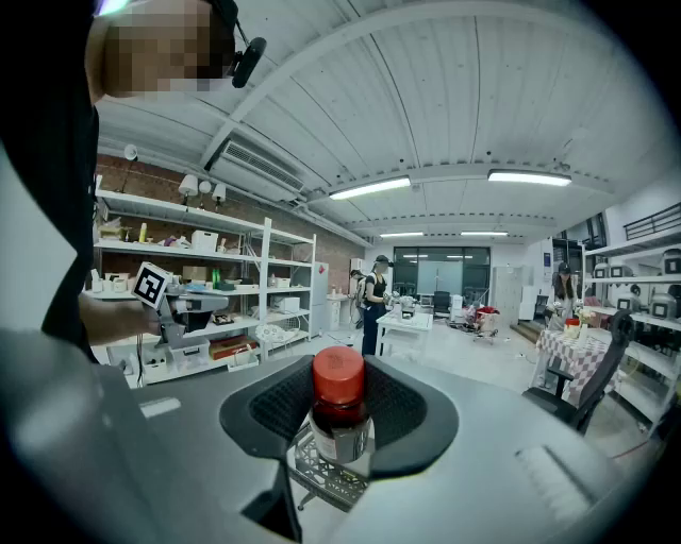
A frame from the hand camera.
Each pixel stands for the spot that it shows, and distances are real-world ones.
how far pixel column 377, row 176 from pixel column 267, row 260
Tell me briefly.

Around 6.9 ft, point to point.

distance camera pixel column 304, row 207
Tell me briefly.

Maybe 9.4 ft.

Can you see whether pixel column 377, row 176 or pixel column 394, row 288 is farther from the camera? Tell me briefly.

Probably pixel column 394, row 288.

